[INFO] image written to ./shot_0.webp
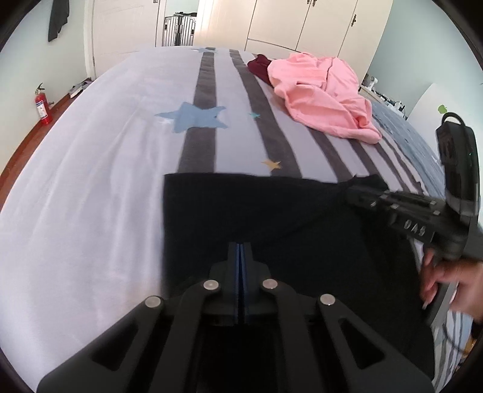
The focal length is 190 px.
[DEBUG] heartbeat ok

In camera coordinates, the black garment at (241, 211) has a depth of 0.15 metres.
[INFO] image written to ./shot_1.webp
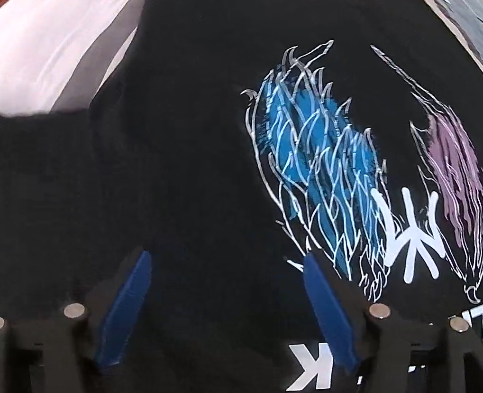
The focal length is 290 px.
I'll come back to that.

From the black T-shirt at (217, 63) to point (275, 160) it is 0.11 metres.
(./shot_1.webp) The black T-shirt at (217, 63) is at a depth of 0.25 metres.
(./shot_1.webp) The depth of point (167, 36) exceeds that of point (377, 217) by 0.06 metres.
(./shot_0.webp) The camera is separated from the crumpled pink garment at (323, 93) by 0.29 metres.
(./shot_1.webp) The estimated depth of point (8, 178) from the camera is 0.18 metres.
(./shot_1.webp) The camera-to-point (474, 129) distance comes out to 0.26 metres.
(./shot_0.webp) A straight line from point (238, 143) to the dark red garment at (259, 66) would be 0.35 metres long.
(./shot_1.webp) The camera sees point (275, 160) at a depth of 0.21 metres.
